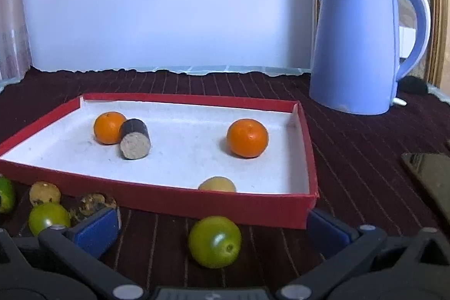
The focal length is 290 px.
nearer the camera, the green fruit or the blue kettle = the green fruit
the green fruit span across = 3.3 centimeters
